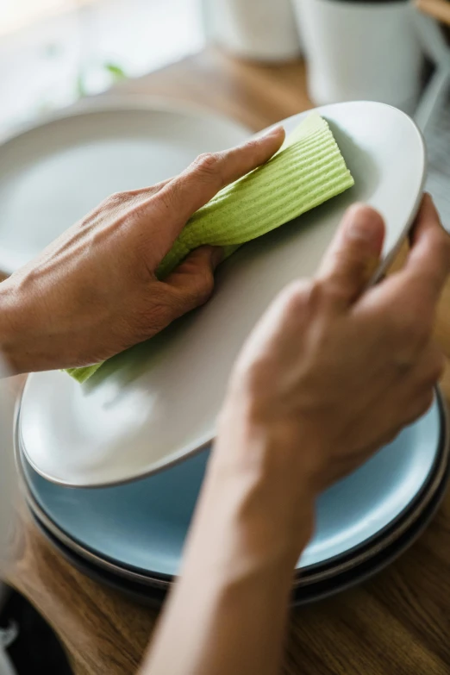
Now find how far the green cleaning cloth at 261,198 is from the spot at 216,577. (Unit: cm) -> 20.8 cm.
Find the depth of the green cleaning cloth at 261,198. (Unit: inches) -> 22.5 in.
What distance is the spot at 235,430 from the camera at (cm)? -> 46.9 cm.
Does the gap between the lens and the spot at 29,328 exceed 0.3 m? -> Yes.
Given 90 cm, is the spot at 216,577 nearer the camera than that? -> Yes.
